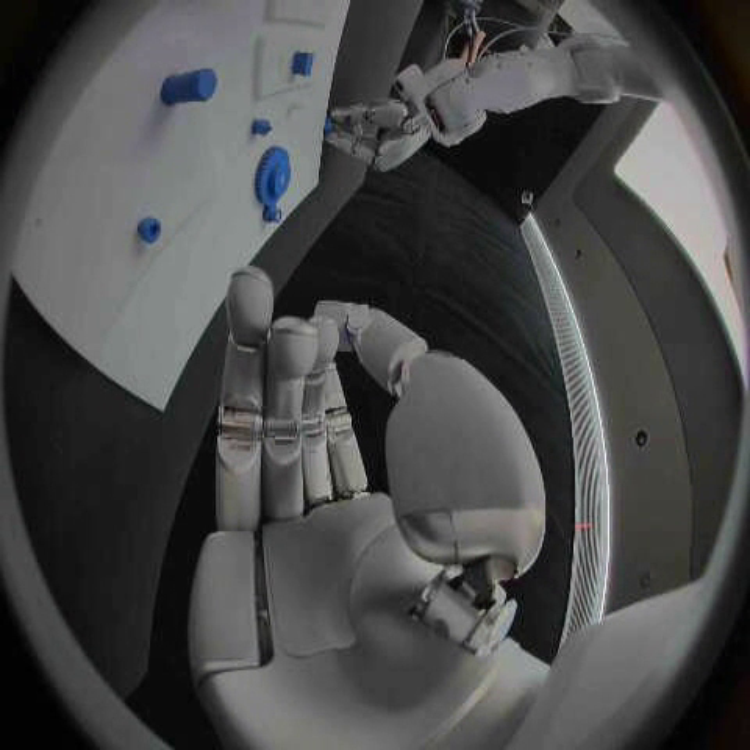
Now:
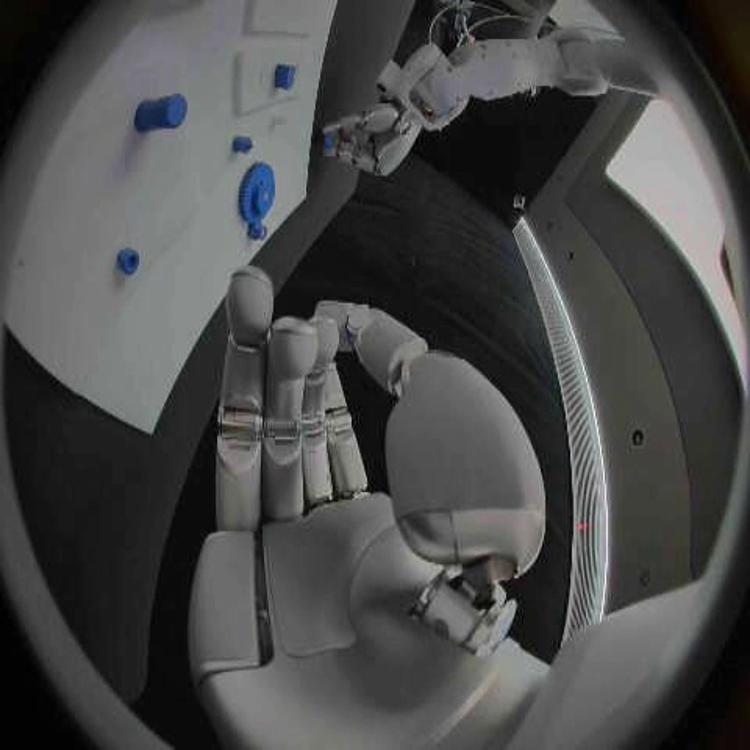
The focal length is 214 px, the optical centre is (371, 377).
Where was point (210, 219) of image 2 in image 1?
[227, 198]
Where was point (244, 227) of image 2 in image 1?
[259, 209]
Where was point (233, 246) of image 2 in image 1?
[248, 227]
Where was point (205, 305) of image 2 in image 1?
[219, 284]
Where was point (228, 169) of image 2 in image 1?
[247, 150]
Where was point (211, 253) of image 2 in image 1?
[227, 233]
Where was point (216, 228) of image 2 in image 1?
[233, 208]
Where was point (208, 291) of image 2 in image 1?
[223, 270]
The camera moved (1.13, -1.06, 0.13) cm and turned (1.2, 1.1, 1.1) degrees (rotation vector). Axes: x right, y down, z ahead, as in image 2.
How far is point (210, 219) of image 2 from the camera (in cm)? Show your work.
In image 1: (227, 198)
Lens distortion: too large to triangulate
Depth by eye ≈ 14.9 cm
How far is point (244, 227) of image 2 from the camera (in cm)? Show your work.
In image 1: (259, 209)
Lens distortion: too large to triangulate
Depth by eye ≈ 20.8 cm
